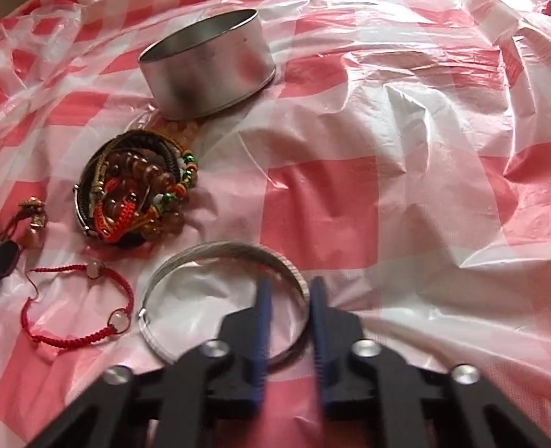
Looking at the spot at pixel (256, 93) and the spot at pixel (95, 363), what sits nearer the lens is the spot at pixel (95, 363).
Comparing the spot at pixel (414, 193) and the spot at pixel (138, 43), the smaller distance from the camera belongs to the spot at pixel (414, 193).
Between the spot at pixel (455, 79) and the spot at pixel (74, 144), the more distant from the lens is the spot at pixel (74, 144).
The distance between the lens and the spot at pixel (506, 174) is 119 mm.
